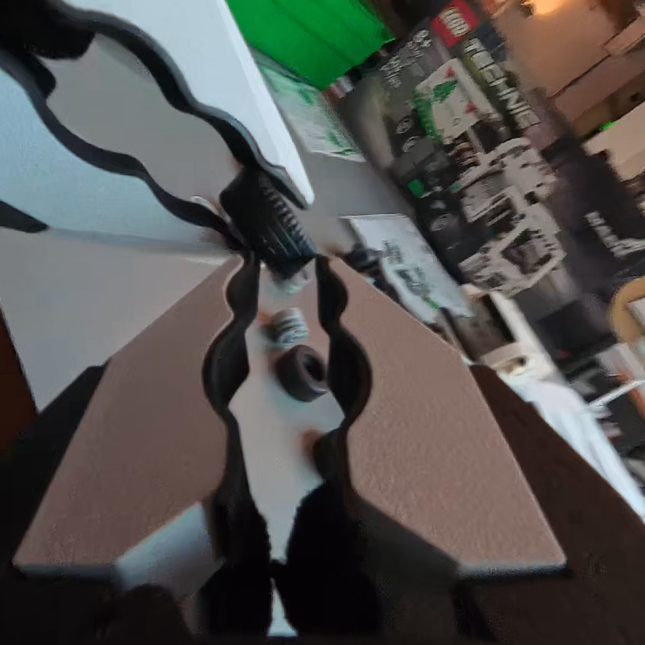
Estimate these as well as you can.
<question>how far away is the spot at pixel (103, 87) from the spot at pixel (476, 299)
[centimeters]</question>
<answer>26.1 cm.</answer>
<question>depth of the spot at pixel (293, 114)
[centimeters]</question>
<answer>52.9 cm.</answer>
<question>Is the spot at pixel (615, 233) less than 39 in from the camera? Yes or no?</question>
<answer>Yes.</answer>
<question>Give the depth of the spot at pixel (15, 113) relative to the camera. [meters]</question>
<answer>0.109 m.</answer>
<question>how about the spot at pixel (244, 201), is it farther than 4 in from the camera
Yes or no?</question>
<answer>Yes.</answer>
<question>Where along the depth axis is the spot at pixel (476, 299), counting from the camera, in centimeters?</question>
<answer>34.6 cm.</answer>
